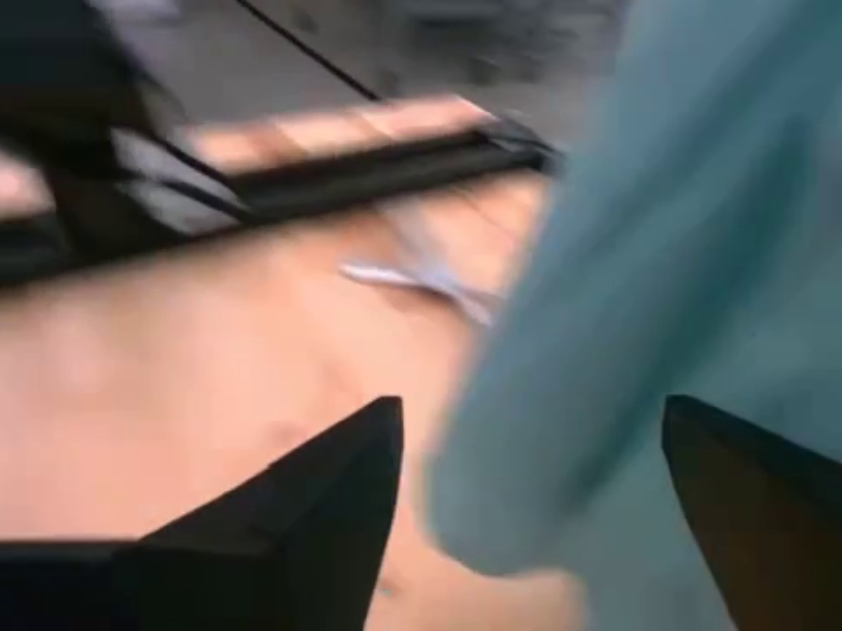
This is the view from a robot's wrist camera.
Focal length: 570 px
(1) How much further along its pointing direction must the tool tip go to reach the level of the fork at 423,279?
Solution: 28.2 centimeters
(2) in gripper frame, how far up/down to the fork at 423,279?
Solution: down by 5.6 centimeters
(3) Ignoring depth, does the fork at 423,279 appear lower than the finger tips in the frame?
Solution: no
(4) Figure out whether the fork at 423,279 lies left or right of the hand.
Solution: left
